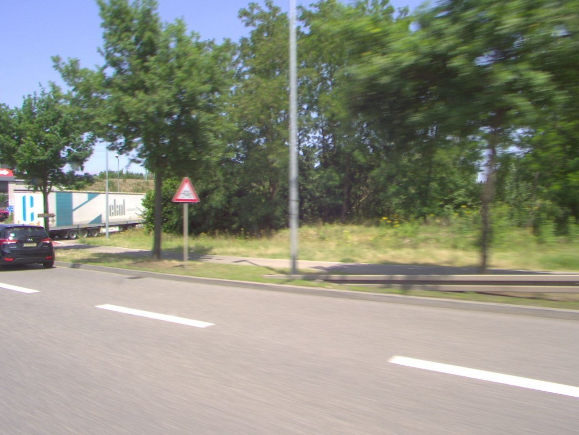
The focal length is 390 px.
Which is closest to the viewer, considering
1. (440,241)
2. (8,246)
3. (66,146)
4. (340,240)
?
(8,246)

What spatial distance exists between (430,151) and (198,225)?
22.8m

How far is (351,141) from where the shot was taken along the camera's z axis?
8679 mm

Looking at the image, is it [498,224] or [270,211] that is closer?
[498,224]

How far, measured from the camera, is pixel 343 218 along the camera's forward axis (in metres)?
25.3

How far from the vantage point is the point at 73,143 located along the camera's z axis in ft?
66.2

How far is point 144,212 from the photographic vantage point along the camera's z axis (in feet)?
116

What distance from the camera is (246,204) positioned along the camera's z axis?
76.3 feet

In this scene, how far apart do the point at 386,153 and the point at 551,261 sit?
13905 millimetres

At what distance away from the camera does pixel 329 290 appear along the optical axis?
27.8 ft

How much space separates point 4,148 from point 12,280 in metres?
10.2

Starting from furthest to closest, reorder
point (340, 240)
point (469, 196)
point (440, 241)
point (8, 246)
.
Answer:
point (469, 196) → point (340, 240) → point (440, 241) → point (8, 246)

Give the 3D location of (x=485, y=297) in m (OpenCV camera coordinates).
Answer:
(3.71, 1.45, 7.10)

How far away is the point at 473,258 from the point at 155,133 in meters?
11.1

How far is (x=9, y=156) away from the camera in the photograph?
19.5 m

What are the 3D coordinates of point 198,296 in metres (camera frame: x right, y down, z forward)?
(-1.96, 1.66, 8.58)

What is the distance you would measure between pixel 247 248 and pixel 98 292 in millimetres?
9090

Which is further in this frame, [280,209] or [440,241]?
[280,209]

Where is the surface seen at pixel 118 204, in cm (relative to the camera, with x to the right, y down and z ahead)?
(-1680, -121, 3941)

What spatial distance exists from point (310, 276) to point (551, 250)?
9262 mm

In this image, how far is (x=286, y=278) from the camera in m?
9.85

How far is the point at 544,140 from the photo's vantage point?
14.8m
